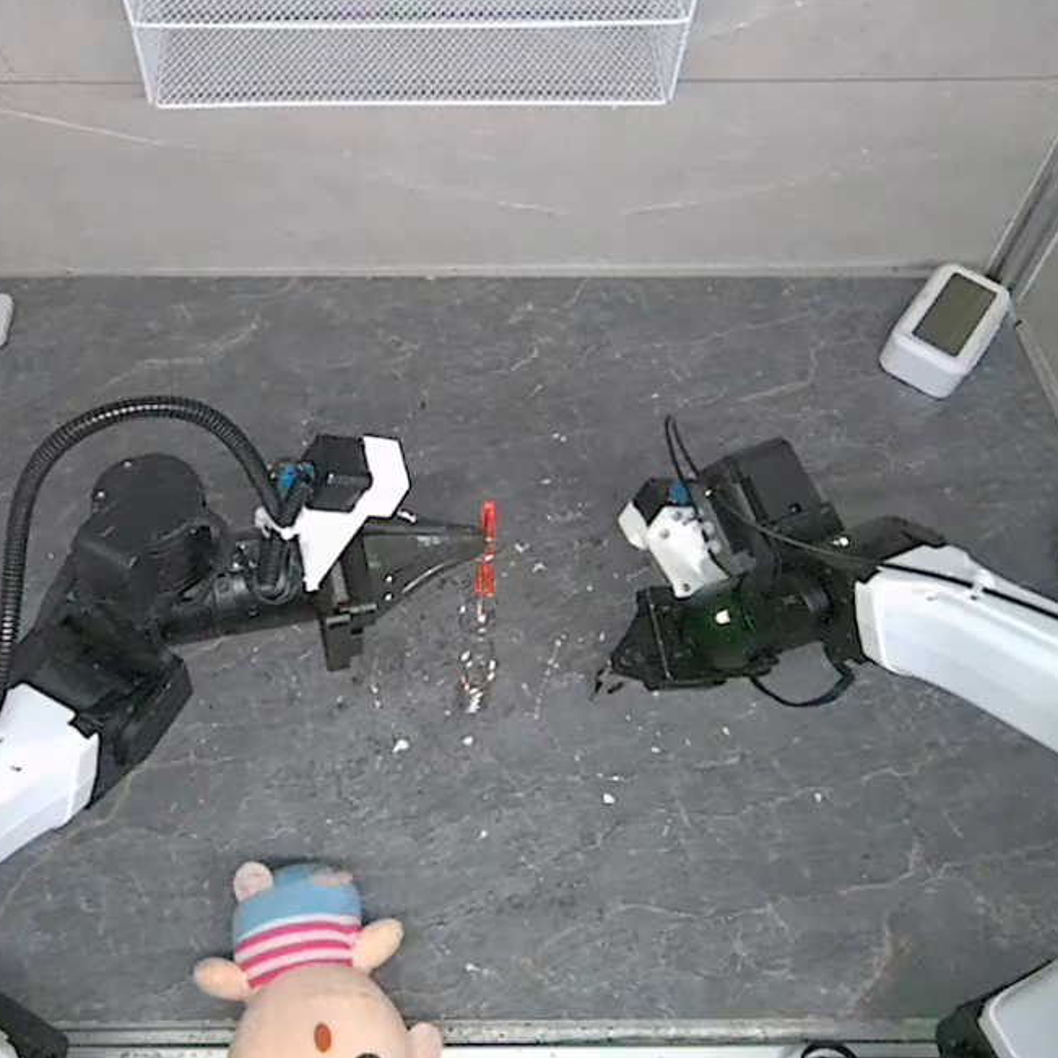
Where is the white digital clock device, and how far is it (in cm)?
(959, 312), 114.9 cm
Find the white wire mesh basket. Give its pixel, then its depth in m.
(598, 18), 0.899 m
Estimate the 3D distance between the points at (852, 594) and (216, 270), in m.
0.79
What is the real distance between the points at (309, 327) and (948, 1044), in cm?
79.0
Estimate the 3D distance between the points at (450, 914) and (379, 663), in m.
0.20
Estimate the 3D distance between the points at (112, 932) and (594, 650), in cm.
42.0
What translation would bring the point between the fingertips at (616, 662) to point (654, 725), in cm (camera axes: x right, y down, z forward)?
3.4, 5.6, 2.8
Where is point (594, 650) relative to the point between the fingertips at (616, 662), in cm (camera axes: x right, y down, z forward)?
-0.5, 0.8, 7.2
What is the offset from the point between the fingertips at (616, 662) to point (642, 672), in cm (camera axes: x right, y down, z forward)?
0.0, -1.5, -9.2
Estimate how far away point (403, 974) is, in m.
0.81
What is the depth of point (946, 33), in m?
1.06
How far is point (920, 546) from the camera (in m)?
0.65
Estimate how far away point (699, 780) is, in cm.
89.7
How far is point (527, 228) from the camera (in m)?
1.23
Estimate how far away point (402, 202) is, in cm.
119.8
